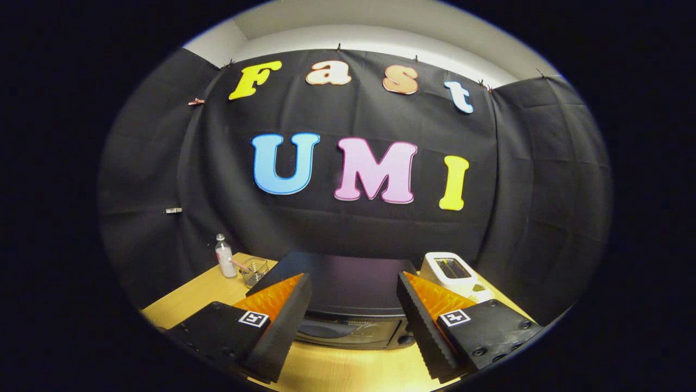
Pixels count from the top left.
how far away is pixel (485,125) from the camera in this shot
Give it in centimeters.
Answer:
Approx. 75.9 centimeters.
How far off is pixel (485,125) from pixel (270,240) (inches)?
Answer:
Approx. 55.3 inches.
